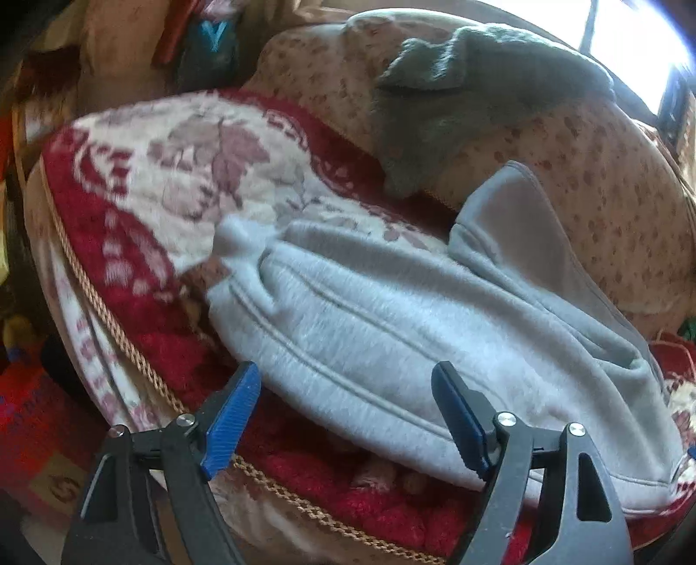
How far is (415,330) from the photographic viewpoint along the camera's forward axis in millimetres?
177

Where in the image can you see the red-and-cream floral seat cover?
[174,174]

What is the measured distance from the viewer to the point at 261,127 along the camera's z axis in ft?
1.165

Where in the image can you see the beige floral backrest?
(587, 183)

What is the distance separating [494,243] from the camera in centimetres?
33.0

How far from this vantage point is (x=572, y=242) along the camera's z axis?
1.298ft

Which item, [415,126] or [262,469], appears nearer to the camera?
[262,469]

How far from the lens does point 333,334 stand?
0.519ft

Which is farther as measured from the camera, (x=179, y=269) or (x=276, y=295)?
(x=179, y=269)

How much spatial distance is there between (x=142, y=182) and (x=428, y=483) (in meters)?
0.365

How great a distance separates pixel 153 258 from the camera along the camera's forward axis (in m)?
0.208

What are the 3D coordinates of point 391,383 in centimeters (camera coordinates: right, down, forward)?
(2.7, 5.4, 15.0)

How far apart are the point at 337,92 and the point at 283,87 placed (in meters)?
0.161

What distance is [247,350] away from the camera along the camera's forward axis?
5.94 inches

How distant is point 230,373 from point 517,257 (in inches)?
15.29

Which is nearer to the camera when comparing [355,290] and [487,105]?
[355,290]

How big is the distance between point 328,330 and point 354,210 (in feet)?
0.956

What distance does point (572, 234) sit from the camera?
39.4 cm

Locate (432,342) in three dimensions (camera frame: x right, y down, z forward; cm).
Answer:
(5.9, 3.5, 17.4)
